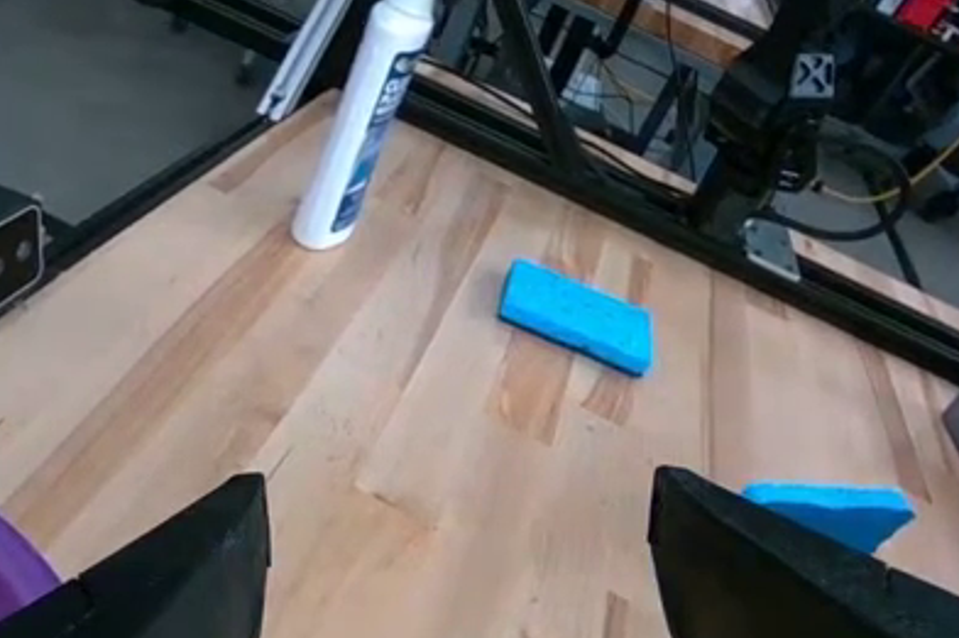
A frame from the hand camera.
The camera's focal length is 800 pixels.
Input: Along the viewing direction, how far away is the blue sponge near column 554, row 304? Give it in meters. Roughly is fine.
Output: 0.53 m
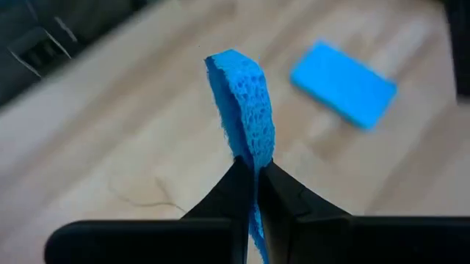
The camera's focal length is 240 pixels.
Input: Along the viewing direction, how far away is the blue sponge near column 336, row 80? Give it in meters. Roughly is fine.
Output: 0.27 m
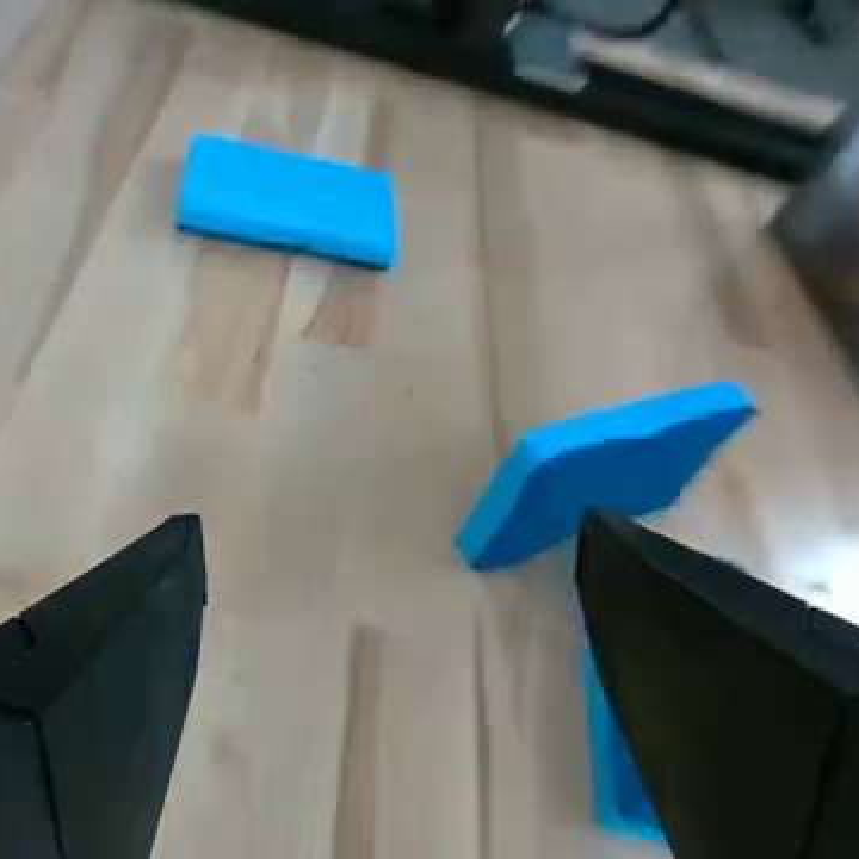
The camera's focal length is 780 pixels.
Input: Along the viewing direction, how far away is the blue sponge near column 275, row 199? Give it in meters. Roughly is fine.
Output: 0.37 m
